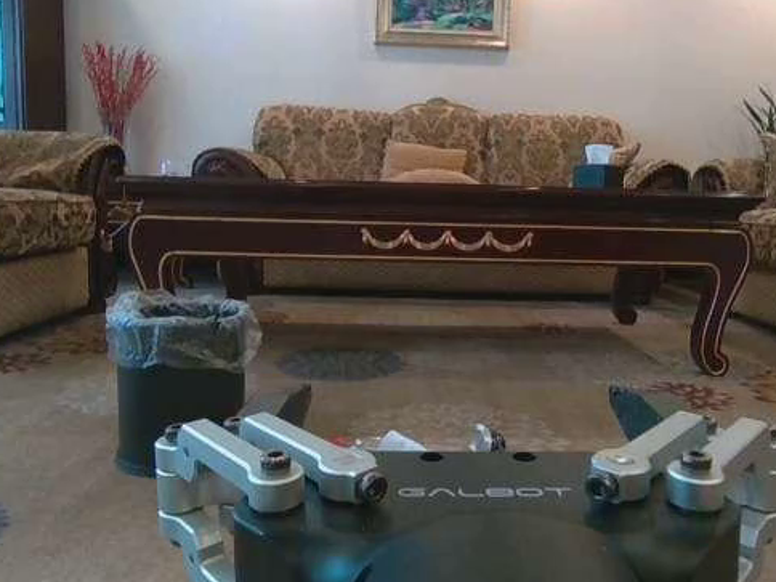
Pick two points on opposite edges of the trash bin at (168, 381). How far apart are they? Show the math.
Actual span ≈ 20.7 cm
Opposite edges: (117, 385), (243, 377)
Apparent span = √((243 − 117)² + (385 − 377)²) = 126 px
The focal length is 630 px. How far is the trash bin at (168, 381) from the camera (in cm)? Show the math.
Depth = focal length × actual span ÷ apparent span = 630 × 20.7 ÷ 126 = 103.5 cm
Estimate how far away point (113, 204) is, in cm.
250.7
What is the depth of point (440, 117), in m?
3.50
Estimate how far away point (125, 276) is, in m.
3.06
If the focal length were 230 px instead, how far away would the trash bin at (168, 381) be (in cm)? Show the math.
Depth = focal length × actual span ÷ apparent span = 230 × 20.7 ÷ 126 = 37.8 cm
